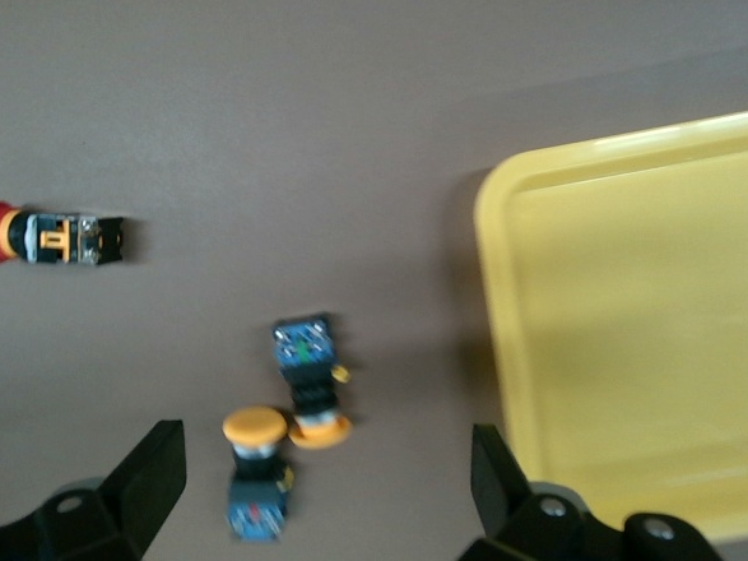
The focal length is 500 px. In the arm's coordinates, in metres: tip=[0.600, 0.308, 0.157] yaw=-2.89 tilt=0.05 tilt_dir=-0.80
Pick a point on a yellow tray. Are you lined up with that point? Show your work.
Yellow tray: pixel (625, 245)
Where the gripper would land: (353, 329)
Error right in the image: about 0.176 m
Error up in the image: about 0.053 m
Image right, in the arm's axes = (cos(yaw), sin(yaw)) = (cos(-2.89), sin(-2.89)) = (-0.969, -0.249)
Image up, in the arm's axes = (-sin(yaw), cos(yaw)) = (0.249, -0.969)
Move = error right * image right + error up * image up = 0.176 * (-0.969, -0.249) + 0.053 * (0.249, -0.969) = (-0.157, -0.095) m
New position = tip + move = (0.600, 0.308) + (-0.157, -0.095) = (0.443, 0.213) m
Length of the move = sqrt((-0.157)^2 + (-0.095)^2) = 0.184 m
Lined up (within 0.02 m)? 0.184 >= 0.02, so no
